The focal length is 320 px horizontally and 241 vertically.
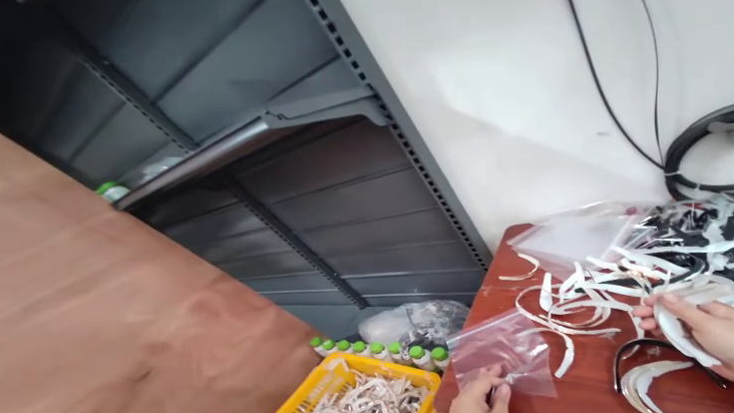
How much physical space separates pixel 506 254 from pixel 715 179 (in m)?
0.426

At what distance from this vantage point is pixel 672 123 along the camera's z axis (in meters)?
0.481

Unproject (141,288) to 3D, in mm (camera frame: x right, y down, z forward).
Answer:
(-577, 292, 935)

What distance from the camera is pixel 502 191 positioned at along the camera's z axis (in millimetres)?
751

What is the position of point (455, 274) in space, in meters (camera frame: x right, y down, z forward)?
(0.299, 0.305, 1.021)

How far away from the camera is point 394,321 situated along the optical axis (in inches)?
43.53

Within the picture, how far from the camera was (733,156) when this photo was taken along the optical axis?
460 millimetres

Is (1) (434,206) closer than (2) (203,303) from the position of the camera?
Yes

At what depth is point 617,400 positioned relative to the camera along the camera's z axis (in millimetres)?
272

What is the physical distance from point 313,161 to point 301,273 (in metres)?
0.701

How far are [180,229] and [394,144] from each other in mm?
1756

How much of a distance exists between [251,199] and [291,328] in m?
0.635

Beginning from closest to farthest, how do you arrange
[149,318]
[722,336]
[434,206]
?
[722,336], [434,206], [149,318]

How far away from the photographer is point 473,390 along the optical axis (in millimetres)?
329

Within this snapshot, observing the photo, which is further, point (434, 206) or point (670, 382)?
point (434, 206)

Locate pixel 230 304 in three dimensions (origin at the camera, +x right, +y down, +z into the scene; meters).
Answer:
(-0.416, 0.409, 1.041)

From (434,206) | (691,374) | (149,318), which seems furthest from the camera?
(149,318)

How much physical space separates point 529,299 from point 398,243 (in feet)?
1.944

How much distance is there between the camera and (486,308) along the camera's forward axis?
1.703 feet

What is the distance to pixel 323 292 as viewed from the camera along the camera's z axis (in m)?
1.426

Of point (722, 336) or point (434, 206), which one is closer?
point (722, 336)

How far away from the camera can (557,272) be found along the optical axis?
52.7 centimetres

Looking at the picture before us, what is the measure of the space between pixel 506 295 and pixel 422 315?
2.027ft
